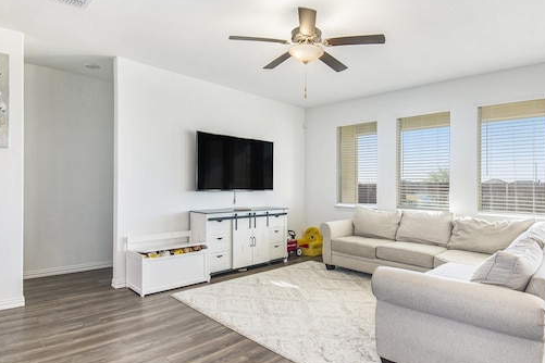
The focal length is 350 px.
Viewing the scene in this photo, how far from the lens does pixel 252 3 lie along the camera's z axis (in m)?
2.79

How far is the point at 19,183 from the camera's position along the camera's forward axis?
12.0 ft

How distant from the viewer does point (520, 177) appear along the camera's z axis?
4.10 meters

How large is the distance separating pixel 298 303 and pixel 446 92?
3479mm

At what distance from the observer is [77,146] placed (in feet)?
16.6

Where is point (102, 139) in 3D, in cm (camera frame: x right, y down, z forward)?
(-249, -62, 527)

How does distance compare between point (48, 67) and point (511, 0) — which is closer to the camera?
point (511, 0)

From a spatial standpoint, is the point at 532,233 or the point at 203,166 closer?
the point at 532,233

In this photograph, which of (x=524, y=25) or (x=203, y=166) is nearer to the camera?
(x=524, y=25)

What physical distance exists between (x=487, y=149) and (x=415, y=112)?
3.73ft

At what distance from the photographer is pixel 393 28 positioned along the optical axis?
316cm

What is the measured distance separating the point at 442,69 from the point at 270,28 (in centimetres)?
236

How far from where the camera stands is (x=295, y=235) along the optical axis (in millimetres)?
6354

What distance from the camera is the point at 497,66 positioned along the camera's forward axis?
4060 mm

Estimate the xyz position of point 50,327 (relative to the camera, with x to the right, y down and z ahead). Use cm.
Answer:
(-187, 124, 308)

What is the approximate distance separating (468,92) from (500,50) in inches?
37.6

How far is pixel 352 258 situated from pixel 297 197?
216 cm

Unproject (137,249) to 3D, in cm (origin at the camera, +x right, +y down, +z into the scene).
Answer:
(-163, 82, 433)

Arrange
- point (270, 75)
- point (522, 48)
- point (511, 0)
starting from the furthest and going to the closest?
1. point (270, 75)
2. point (522, 48)
3. point (511, 0)

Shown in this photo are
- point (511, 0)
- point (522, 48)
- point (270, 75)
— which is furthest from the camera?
point (270, 75)

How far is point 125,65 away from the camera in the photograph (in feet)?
14.0

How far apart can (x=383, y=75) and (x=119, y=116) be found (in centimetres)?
338

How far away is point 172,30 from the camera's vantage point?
11.1 ft
